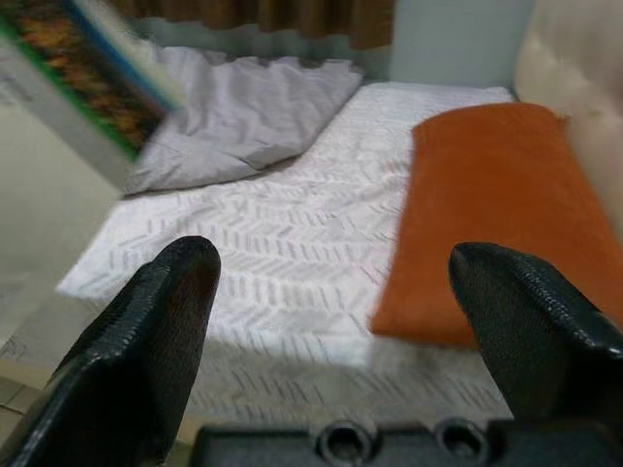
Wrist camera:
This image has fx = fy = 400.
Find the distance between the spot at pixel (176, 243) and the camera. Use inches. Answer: approximately 3.6 in
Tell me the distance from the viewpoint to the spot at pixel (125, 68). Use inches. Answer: approximately 13.7 in
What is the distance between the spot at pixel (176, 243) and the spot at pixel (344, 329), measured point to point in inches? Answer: approximately 14.1 in
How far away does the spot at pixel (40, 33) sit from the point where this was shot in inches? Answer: approximately 11.4 in
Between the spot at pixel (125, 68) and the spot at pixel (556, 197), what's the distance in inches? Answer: approximately 17.4 in
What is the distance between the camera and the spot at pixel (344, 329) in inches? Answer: approximately 16.9 in
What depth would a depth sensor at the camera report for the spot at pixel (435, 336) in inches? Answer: approximately 14.4 in
